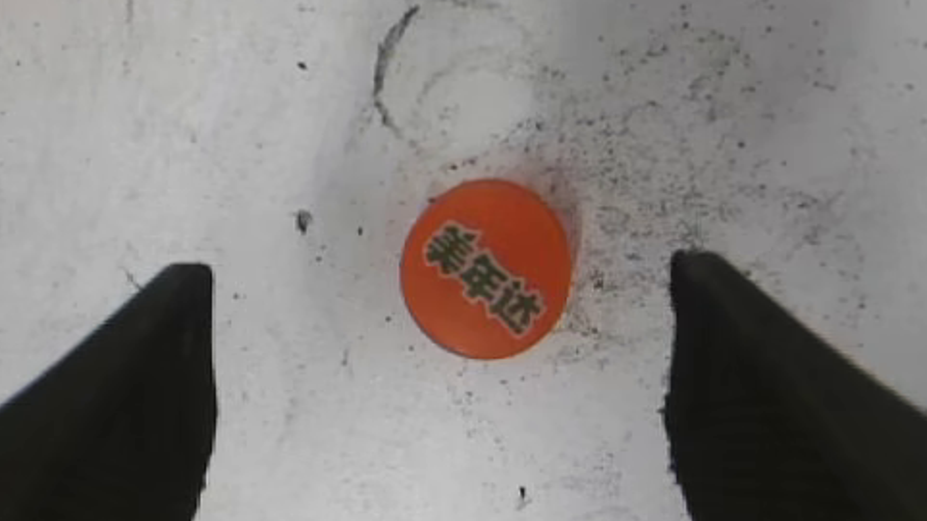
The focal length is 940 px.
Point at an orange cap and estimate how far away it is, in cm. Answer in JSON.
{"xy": [488, 255], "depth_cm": 15.7}
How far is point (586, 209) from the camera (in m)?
0.167
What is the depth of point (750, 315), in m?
0.100
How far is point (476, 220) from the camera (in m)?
0.158
